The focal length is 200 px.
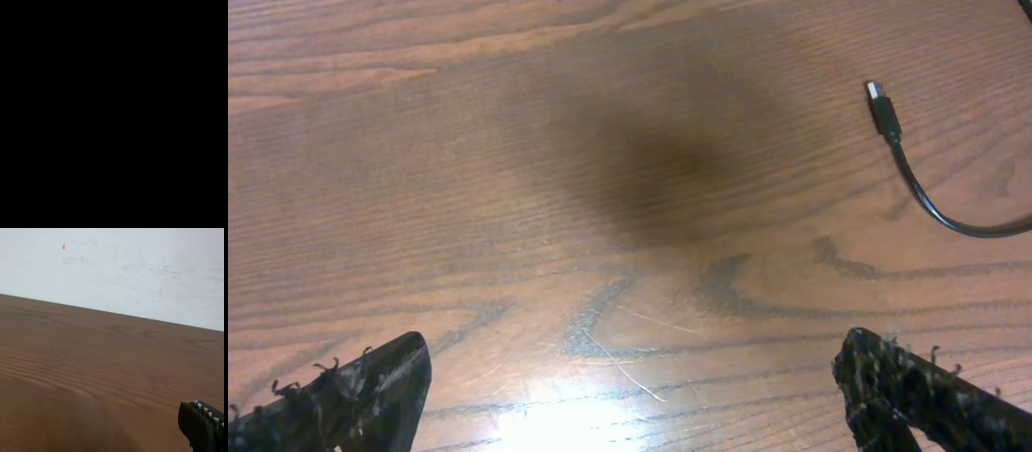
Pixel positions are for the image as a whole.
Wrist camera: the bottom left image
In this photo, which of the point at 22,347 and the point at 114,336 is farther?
the point at 114,336

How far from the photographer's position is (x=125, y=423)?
292mm

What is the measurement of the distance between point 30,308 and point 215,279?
51.0cm

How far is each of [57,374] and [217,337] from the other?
1.502 ft

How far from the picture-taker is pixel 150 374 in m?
0.400

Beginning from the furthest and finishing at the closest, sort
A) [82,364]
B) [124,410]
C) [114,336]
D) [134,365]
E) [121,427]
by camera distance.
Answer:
[114,336]
[134,365]
[82,364]
[124,410]
[121,427]

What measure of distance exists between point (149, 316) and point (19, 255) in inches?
16.80

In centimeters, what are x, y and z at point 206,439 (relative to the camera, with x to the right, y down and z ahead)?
(3.5, 3.7, 7.9)

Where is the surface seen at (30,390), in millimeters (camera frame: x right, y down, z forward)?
(-130, 81, 311)

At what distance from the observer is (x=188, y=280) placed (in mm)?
564

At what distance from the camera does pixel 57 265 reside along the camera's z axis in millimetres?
573

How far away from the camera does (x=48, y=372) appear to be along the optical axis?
354 mm

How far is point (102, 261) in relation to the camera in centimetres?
55.8

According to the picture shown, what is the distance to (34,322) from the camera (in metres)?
0.500

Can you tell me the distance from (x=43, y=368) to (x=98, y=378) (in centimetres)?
10.2

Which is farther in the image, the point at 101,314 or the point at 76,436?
the point at 101,314

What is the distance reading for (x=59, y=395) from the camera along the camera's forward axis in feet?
1.030
